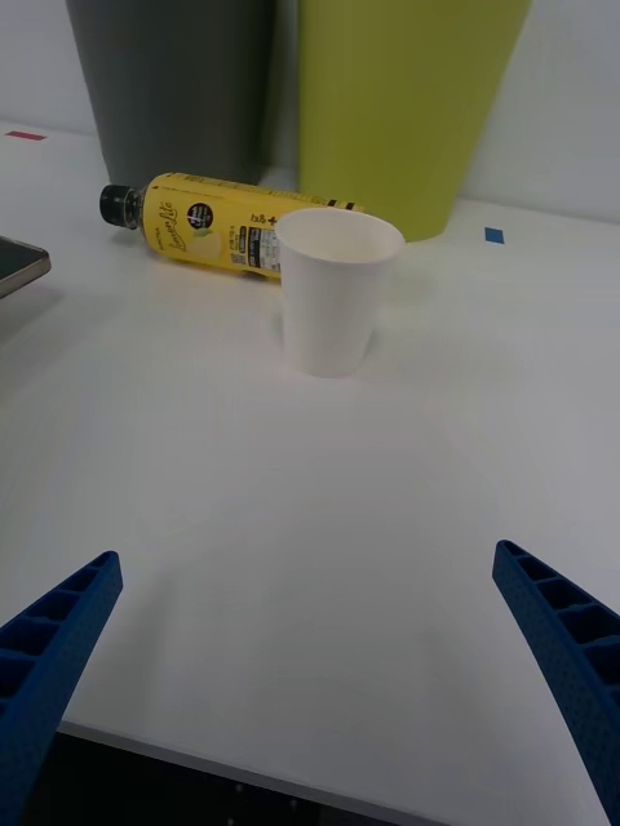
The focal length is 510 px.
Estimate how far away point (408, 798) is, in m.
0.16
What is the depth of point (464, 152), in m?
0.45
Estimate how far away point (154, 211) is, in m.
0.37
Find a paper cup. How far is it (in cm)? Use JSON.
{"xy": [336, 291], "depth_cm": 26.8}
